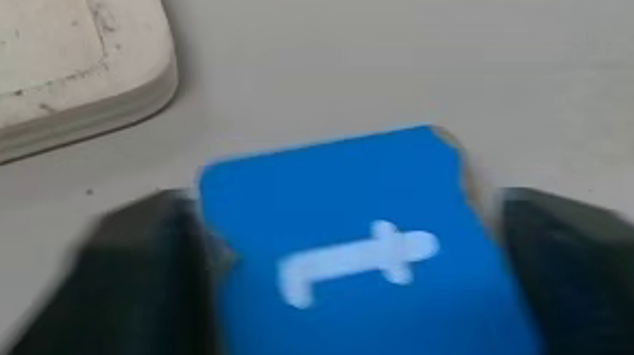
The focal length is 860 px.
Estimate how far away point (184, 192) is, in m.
0.10
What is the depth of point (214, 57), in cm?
11.2
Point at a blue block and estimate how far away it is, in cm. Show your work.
Location: (369, 295)
Endpoints: (218, 310), (502, 253)
Size in the image = √((502 − 218)² + (310 − 253)²) = 290 px
Real size ≈ 3.1 cm
Depth = focal length × real size ÷ size in the image = 860 × 3.1 ÷ 290 = 9.2 cm
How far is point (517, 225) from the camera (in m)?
0.09
